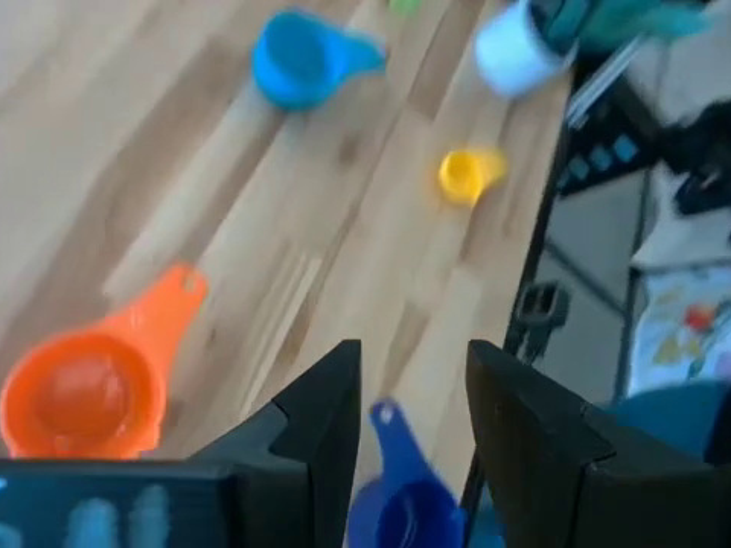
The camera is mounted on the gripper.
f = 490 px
Which object, the point at <118, 200> or the point at <574, 70>, has more distance to the camera? Reply in plain English. Farther: the point at <574, 70>
Is the distance from the camera to the point at <229, 388> smaller than the distance from the camera to the point at <99, 448>? True or false? false
distance from the point at <118, 200> to the point at <603, 162>? No need to be exact. Reply in plain English. Straight line: 797mm.
In this image, which is closer: the point at <603, 162> or the point at <306, 302>? Reply in plain English. The point at <306, 302>, by the look of it.
What's the length of the vector from the point at <229, 388> to the point at <574, 70>? No need to be exact. Reply in plain English. Looks like 680mm.
